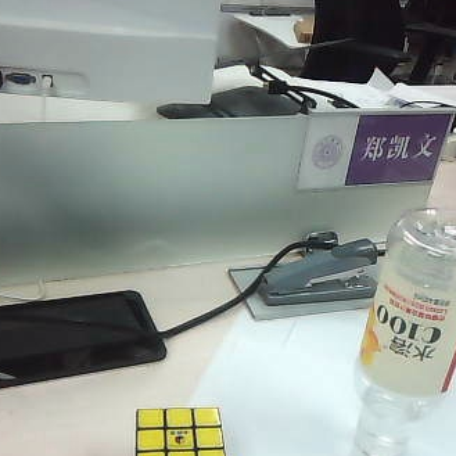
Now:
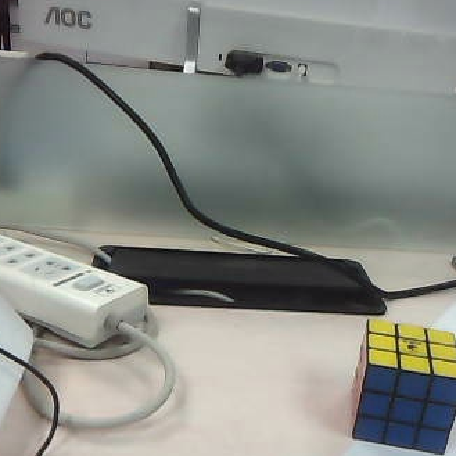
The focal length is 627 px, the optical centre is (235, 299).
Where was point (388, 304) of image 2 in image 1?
[169, 343]
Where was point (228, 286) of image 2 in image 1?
out of view
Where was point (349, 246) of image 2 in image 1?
[129, 271]
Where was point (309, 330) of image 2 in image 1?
[89, 399]
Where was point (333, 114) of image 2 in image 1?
[84, 149]
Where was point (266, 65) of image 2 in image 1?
[7, 78]
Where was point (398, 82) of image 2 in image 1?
[153, 87]
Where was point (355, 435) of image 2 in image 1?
out of view
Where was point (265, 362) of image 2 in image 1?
out of view
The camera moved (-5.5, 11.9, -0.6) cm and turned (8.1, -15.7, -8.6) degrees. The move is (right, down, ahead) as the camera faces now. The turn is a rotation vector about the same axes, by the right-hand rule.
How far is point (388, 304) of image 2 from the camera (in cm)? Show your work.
In image 1: (169, 343)
Lens distortion: small
With the camera's turn undone = (169, 343) rotated by (-8.1, 15.7, 8.6) degrees = (329, 437)
Parallax in y = 437 − 304 = 133 px
Pixels from centre = 437 − 299 = 138 px
Depth = (focal length × move down − pixels from centre × move ahead) ÷ parallax = (627 × 11.9 − 138 × (-0.6)) ÷ 133 = (7461.3 − (-82.8)) ÷ 133 = 7544.1 ÷ 133 = 56.7 cm
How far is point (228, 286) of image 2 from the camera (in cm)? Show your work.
In image 1: out of view, so can't triangulate
Estimated depth ≈ 55.0 cm
